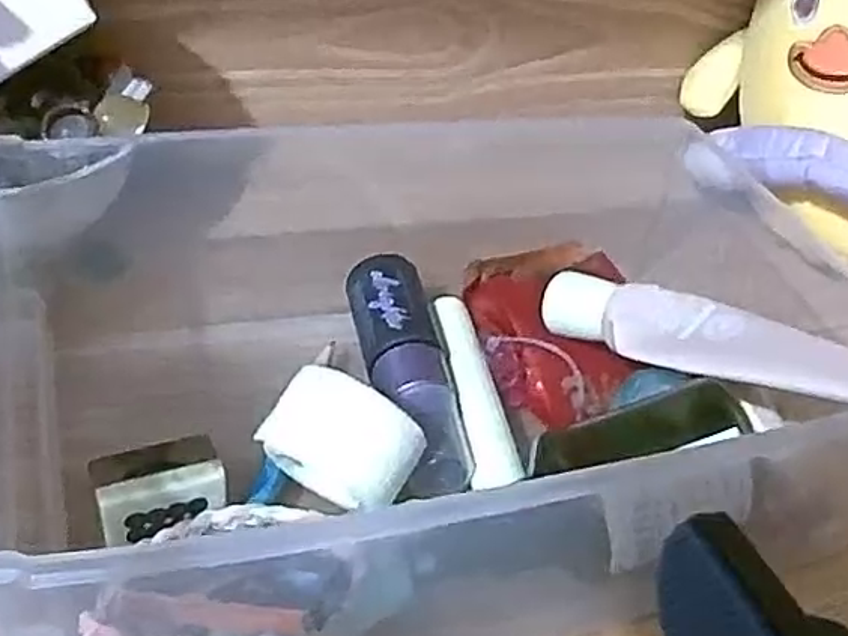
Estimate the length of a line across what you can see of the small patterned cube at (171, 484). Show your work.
True size ≈ 3.5 cm
Edges: (93, 506), (225, 469)
Size in the image = √((225 - 93)² + (506 - 469)²) = 137 px
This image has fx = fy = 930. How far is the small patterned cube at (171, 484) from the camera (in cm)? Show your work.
Distance = focal length × true size / size in the image = 930 × 3.5 / 137 = 23.8 cm
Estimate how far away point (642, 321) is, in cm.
26.3
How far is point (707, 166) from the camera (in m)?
0.32
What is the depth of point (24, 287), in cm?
30.1
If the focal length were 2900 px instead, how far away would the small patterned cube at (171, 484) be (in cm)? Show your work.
Distance = focal length × true size / size in the image = 2900 × 3.5 / 137 = 74.1 cm
